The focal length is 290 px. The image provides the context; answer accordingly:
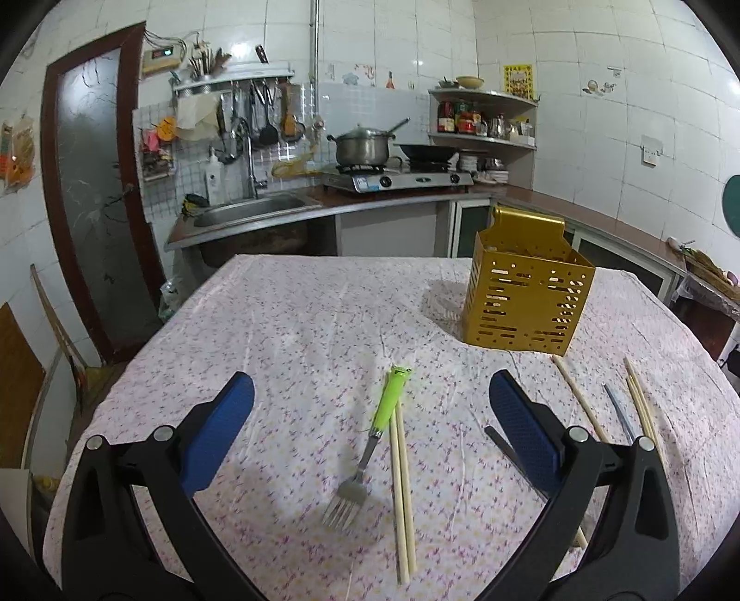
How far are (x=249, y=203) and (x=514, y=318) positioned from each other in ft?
3.84

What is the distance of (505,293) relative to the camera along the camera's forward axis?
0.31 m

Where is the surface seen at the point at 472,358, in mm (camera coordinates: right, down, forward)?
(126, 78, 329)

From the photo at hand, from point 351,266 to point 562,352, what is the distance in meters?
0.40

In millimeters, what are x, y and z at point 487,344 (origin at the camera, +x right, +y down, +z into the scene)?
(154, 64, 348)

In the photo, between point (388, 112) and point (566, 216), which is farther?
point (388, 112)

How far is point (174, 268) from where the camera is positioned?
1.26 m

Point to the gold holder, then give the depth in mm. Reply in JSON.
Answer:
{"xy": [527, 296], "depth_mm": 304}

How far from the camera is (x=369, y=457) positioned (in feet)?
0.73

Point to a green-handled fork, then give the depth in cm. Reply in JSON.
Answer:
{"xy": [370, 444], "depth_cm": 23.3}

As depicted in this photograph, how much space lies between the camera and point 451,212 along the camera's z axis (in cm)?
130.8

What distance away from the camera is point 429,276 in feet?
1.69

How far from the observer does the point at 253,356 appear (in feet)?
1.08

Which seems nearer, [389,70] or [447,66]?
[389,70]

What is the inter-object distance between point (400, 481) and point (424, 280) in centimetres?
35.9

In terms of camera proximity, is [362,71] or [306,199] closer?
[306,199]

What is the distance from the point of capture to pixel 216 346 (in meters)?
0.34

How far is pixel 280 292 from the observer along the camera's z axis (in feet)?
1.53

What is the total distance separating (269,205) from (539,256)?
1.09 m
